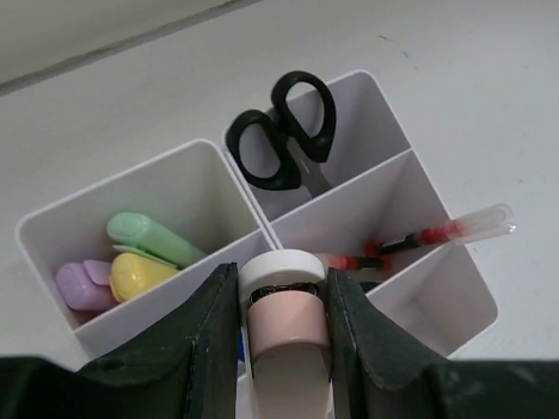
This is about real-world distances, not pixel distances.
Measure the straight-line distance from point <437, 327> to point <219, 97>.
=> I get 27.2 centimeters.
Distance of point <258, 241> relative to point <173, 178>?
=> Straight line: 5.2 centimeters.
I'm wondering how far point <368, 38> is from point <466, 248>.
=> My estimate is 30.6 centimeters.
Let me know the depth of point <214, 201>.
=> It's about 25.3 centimeters away.
How far does the camera sit from point <368, 38>?
=> About 48.3 centimeters from the camera.
What is the depth value of point <219, 97>?
=> 43.0 centimeters, roughly.
Work out which of point <258, 241> and point <437, 327> is closer to the camera.
=> I'd say point <258, 241>.
